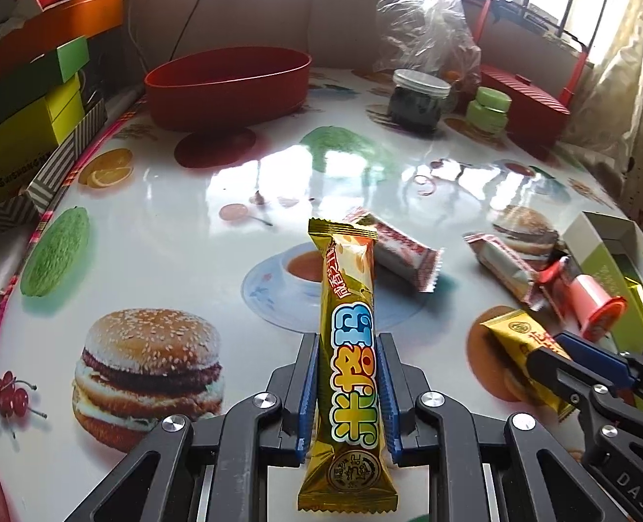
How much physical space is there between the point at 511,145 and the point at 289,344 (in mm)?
409

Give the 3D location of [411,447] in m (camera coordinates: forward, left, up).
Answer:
(0.063, -0.022, -0.047)

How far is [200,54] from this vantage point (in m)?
0.347

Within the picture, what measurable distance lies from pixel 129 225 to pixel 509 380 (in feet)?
0.908

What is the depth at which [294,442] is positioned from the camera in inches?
2.67

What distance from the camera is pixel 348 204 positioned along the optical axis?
0.725 ft

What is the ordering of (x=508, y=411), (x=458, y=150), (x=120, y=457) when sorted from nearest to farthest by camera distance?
(x=120, y=457), (x=508, y=411), (x=458, y=150)

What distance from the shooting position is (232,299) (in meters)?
0.164

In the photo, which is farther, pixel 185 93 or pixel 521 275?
pixel 185 93

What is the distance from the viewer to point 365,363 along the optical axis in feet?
0.334

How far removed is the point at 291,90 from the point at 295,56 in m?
0.117

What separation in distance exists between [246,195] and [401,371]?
0.176 metres

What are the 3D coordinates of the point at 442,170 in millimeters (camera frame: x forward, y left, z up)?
(268, -116, 89)

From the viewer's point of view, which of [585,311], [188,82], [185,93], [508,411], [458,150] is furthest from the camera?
[188,82]

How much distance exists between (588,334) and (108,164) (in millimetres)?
449

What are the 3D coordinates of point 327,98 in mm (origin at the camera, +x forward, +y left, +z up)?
(361, -5, 217)

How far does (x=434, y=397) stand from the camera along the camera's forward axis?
0.247 feet

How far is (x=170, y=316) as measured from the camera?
6.02 inches

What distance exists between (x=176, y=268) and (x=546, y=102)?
1.812 ft

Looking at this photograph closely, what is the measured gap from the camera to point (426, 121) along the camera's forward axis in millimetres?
319

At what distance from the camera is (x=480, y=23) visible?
33.0 centimetres

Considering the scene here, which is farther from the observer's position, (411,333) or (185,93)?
(185,93)

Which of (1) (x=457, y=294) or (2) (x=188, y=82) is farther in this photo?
(2) (x=188, y=82)
